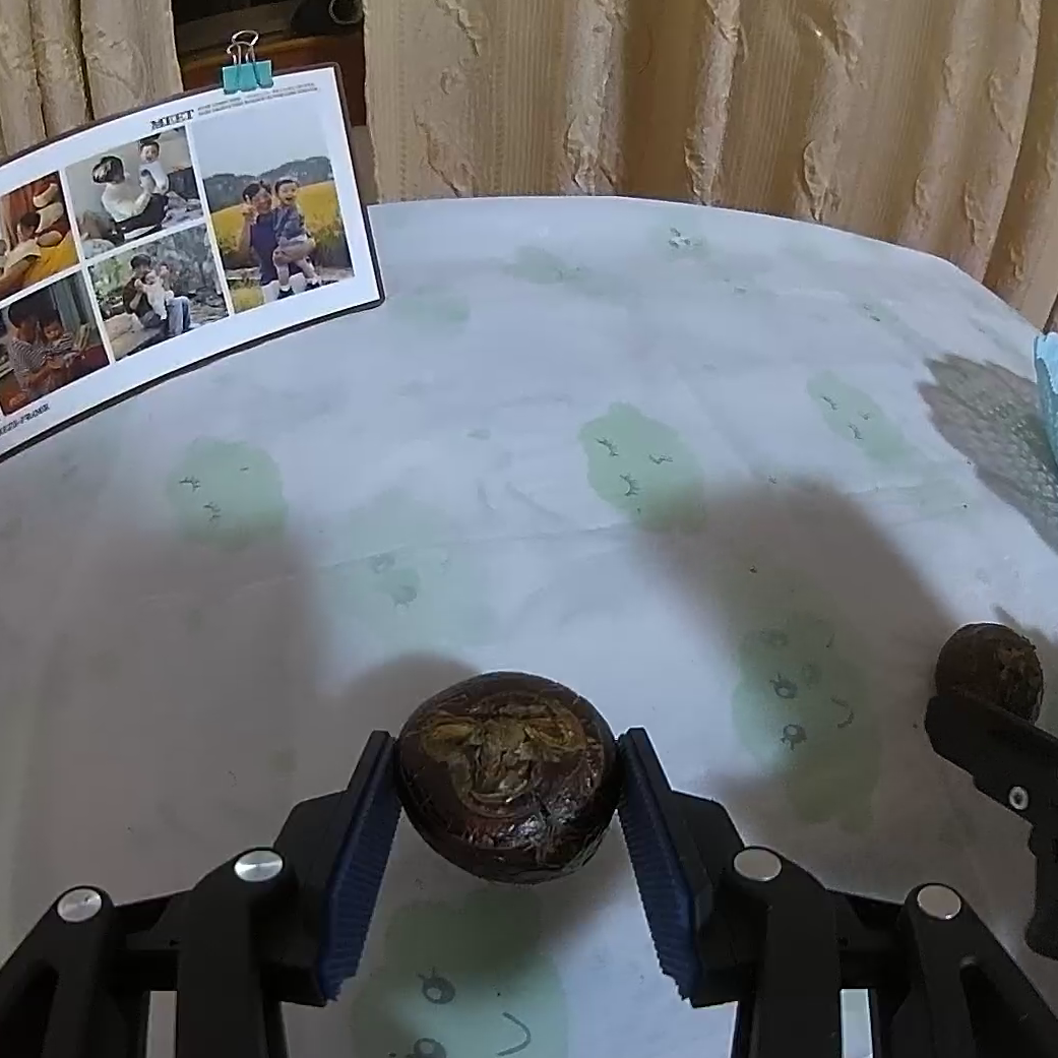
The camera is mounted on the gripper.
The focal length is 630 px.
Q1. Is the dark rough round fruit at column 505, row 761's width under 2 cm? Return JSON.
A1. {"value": false}

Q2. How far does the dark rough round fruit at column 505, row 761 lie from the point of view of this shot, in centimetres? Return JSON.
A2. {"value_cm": 10.3}

